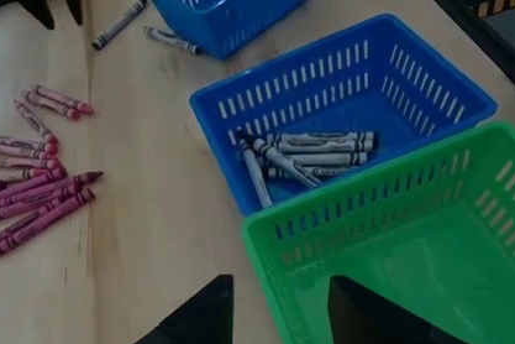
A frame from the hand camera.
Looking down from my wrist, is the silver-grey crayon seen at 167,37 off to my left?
yes
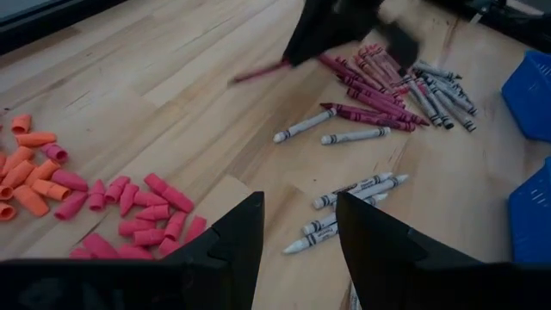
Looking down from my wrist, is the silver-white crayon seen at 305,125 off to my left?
no
